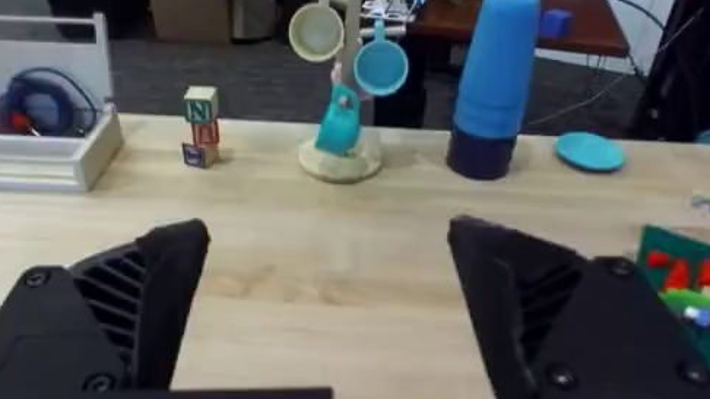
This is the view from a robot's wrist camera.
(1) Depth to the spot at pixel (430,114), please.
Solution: 2.39 m
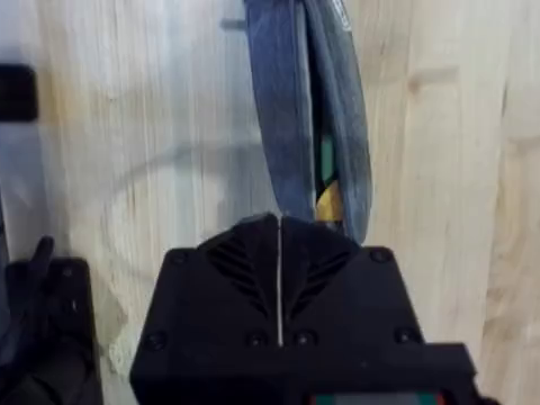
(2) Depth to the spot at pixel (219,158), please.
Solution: 0.36 m
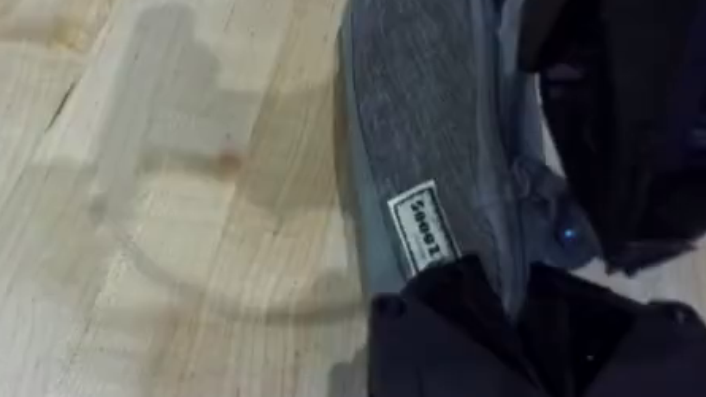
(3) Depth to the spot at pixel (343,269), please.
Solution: 0.25 m
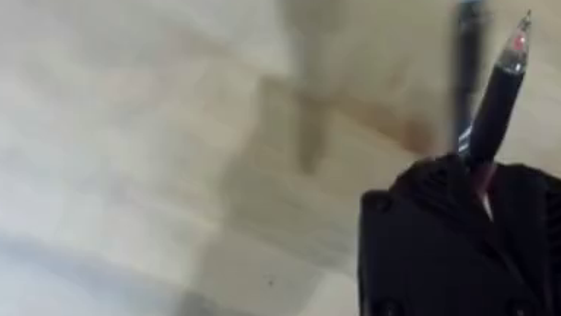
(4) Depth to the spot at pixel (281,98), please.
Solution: 0.30 m
